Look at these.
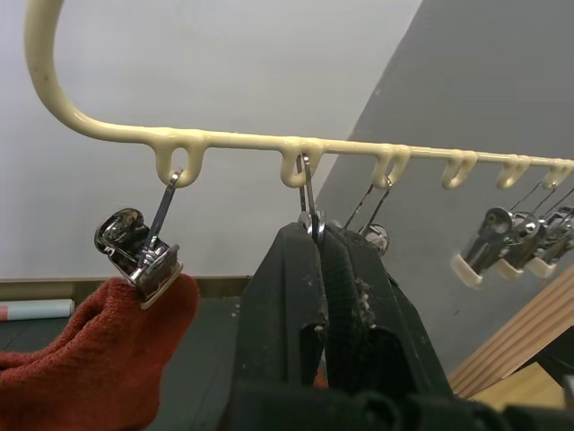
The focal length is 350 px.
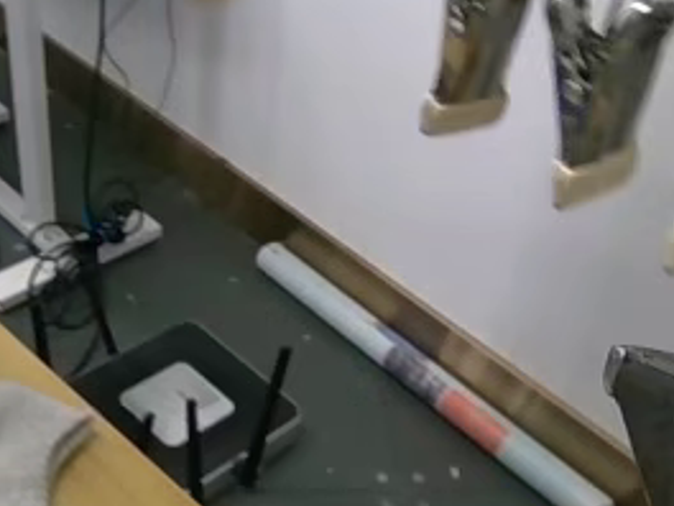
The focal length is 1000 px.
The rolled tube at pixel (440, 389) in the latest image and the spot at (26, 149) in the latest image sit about 27 inches from each other.
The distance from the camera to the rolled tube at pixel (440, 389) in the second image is 53 inches.
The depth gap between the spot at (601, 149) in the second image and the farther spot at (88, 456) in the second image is 6 inches.
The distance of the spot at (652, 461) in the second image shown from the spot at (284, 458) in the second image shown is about 48 inches.
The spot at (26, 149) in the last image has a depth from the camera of 56 inches.
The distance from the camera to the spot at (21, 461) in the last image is 16 inches.
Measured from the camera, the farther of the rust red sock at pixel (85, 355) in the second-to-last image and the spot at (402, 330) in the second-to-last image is the rust red sock at pixel (85, 355) in the second-to-last image.
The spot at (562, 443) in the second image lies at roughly 50 inches from the camera.
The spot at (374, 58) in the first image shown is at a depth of 34 inches.
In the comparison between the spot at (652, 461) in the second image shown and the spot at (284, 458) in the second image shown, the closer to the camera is the spot at (652, 461) in the second image shown.
